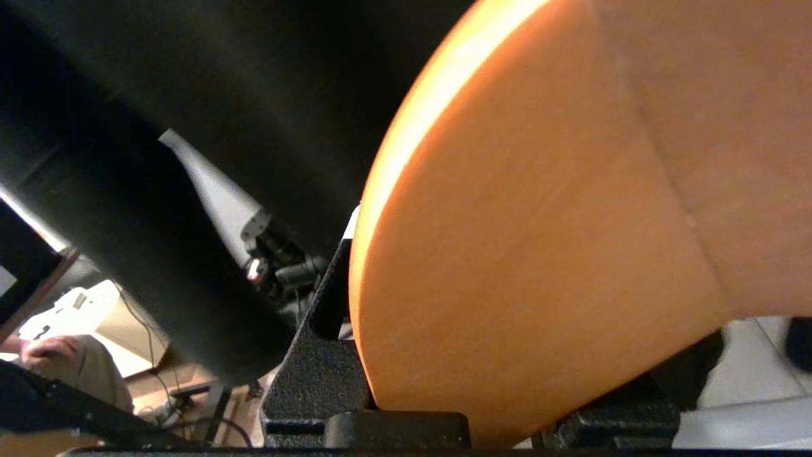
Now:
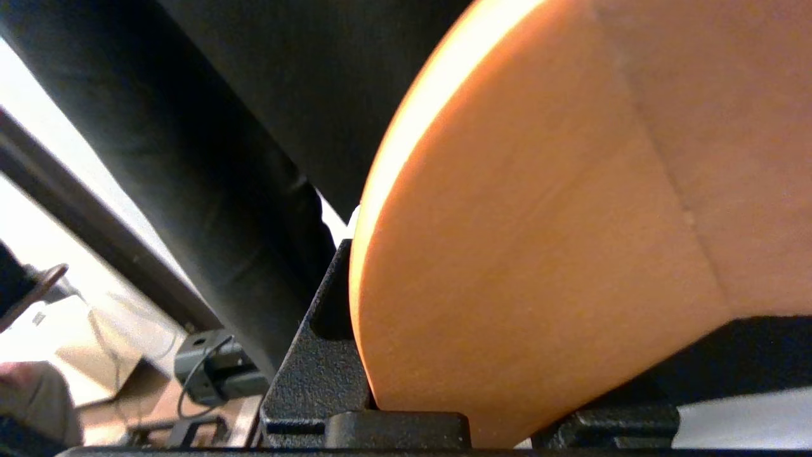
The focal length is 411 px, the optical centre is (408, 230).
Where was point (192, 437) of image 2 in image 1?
[227, 397]
